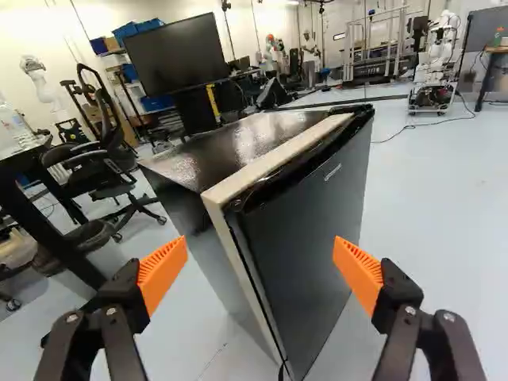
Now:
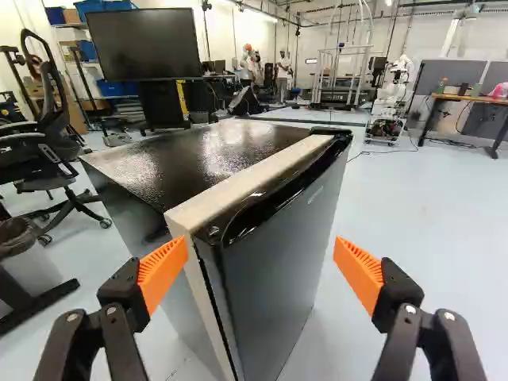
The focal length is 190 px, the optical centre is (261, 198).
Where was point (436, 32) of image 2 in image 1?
out of view
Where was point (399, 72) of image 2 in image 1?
[442, 30]
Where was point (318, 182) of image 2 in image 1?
[335, 159]
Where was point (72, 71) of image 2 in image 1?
[120, 93]
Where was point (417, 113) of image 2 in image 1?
[471, 74]
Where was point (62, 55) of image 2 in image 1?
[109, 80]
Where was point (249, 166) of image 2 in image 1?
[268, 151]
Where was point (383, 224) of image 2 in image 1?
[433, 203]
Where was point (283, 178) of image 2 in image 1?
[298, 159]
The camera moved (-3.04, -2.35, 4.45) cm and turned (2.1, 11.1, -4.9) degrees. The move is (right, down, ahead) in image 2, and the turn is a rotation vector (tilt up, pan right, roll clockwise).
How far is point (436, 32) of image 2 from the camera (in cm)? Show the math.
Same point in image 1: out of view, so can't triangulate
Depth ≈ 531.0 cm
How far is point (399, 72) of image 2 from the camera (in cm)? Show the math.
Same point in image 1: (442, 30)
Lens distortion: too large to triangulate
Depth ≈ 238.6 cm
